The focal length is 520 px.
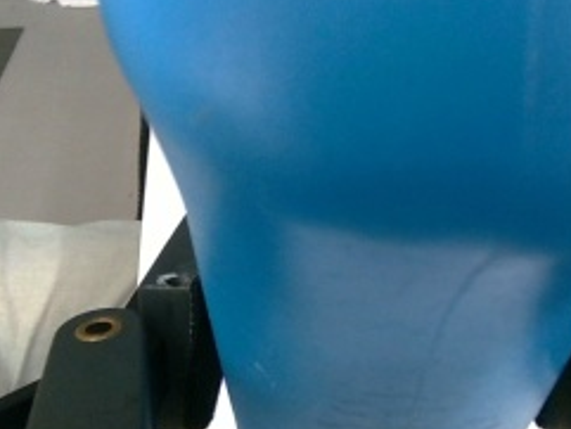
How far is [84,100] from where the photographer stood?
1421mm

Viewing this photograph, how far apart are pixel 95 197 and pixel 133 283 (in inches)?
31.48

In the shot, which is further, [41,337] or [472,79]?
[41,337]

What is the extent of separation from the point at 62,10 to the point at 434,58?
194.3cm

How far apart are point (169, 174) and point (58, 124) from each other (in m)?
1.14

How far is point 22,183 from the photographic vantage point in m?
1.25

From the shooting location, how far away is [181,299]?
7.7 centimetres

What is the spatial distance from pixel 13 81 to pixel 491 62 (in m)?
1.68

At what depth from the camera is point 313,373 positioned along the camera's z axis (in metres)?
0.06

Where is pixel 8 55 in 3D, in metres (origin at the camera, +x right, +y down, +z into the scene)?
(-0.826, -0.474, 1.559)

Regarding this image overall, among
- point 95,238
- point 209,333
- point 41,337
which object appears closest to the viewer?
point 209,333

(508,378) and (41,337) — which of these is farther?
(41,337)

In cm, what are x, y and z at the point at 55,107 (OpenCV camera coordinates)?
(-61.7, -28.7, 140.6)

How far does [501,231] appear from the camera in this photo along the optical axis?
0.133 feet

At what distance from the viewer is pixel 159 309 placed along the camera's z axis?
77 millimetres

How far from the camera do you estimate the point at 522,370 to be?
0.200 ft

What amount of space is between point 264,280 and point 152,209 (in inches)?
12.17

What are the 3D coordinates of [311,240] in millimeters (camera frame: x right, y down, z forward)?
(2, 2, 45)

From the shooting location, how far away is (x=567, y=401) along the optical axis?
0.255ft

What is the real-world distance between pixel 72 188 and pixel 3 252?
0.80 meters

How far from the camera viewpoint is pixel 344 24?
35 mm

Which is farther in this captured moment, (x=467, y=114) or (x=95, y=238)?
(x=95, y=238)

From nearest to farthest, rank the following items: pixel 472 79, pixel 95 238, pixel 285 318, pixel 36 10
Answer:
pixel 472 79 < pixel 285 318 < pixel 95 238 < pixel 36 10
